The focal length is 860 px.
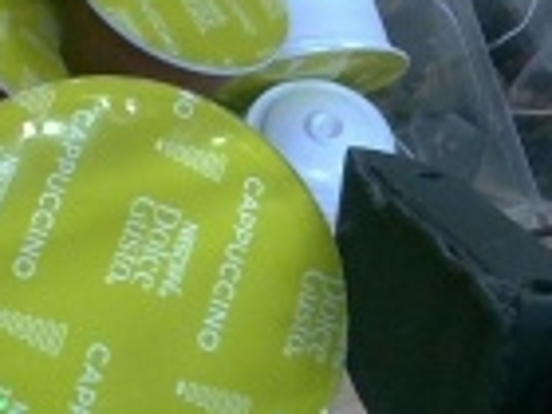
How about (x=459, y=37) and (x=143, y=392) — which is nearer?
(x=143, y=392)

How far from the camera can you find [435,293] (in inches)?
3.36

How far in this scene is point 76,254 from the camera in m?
0.084

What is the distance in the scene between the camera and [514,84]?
0.255 meters

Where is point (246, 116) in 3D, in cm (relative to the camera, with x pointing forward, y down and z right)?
(21.3, -2.2, -0.8)

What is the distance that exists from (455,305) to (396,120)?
0.543ft

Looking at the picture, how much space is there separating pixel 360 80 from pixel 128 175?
142 mm

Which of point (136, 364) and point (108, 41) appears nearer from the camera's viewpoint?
point (136, 364)

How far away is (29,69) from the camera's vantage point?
0.591 feet

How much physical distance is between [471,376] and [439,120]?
0.175 meters

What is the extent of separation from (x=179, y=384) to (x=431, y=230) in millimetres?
28

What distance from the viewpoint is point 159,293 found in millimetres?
87

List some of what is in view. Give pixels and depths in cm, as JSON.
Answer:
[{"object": "green-lidded coffee capsule", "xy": [116, 305], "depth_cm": 8.4}]

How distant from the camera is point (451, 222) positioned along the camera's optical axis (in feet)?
0.289

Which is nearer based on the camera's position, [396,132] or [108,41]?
[108,41]

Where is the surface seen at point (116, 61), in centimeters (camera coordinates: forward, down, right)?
(17.7, -3.0, -3.3)

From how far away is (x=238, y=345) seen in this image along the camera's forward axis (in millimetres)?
89

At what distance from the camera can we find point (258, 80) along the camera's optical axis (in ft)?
0.671
